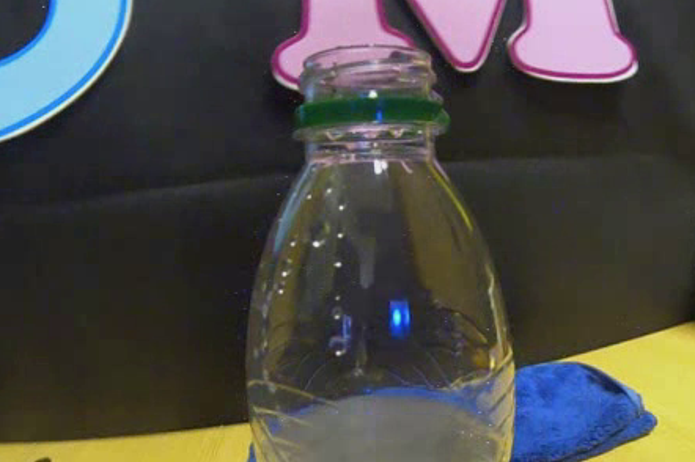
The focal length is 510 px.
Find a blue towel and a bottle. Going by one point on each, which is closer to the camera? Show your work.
Blue towel: pixel (582, 415), depth ~ 35.5 cm
Bottle: pixel (379, 360), depth ~ 9.2 cm
Compare the depths: 9.2 < 35.5
Answer: bottle
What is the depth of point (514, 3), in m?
0.371
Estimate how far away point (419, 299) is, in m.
0.093
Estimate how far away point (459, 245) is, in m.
0.100
